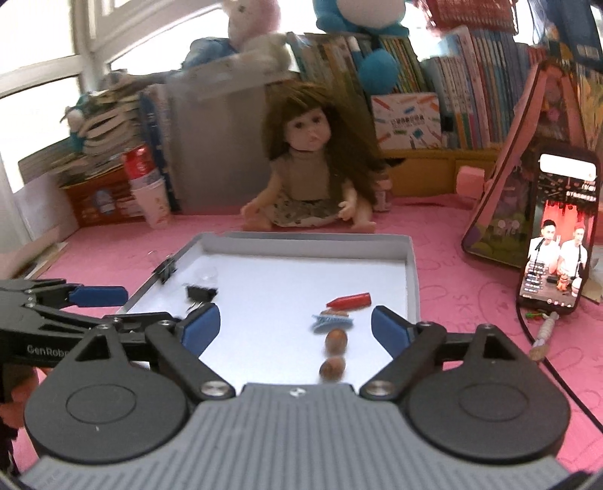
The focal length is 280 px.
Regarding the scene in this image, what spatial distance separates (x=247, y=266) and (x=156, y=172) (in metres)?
0.319

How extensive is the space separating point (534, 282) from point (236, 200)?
519 mm

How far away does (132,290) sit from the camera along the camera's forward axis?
14.25 inches

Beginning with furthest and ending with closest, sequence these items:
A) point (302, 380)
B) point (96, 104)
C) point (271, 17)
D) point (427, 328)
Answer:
point (96, 104), point (271, 17), point (302, 380), point (427, 328)

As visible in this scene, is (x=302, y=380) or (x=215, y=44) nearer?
(x=302, y=380)

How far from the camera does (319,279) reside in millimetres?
327

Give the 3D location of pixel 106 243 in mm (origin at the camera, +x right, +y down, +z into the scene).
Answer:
(-440, 8, 536)

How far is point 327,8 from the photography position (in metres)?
0.383

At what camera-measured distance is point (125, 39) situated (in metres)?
0.603

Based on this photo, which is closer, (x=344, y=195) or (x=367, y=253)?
(x=367, y=253)

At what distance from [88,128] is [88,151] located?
0.060m

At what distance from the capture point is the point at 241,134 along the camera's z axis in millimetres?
509

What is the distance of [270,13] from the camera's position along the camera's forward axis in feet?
1.462

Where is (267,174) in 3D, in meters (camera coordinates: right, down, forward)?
(-0.059, -0.124, 0.518)

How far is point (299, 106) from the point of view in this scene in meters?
0.358

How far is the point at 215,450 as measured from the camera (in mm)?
37

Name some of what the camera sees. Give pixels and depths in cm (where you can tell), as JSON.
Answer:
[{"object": "red crayon", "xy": [349, 300], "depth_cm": 27.6}, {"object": "pink toy house", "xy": [527, 181], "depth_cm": 22.4}, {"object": "white shallow tray", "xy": [411, 270]}, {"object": "blue hair clip", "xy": [331, 320], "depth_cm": 25.5}, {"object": "lit phone", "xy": [557, 227]}]

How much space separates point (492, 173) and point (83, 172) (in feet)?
2.928
